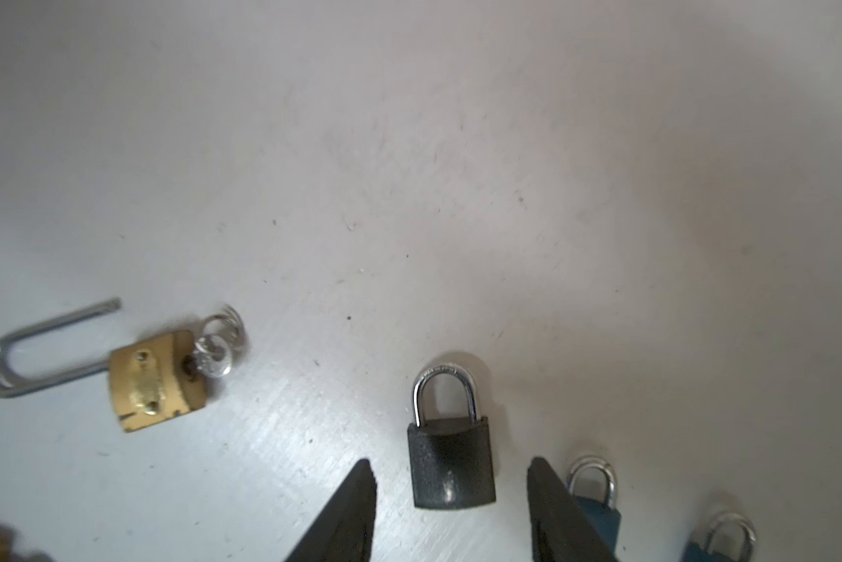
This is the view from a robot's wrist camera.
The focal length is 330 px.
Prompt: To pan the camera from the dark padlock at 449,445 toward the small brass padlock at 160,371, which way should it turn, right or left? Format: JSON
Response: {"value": "left"}

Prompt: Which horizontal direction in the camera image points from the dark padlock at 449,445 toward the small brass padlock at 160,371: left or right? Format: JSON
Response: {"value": "left"}

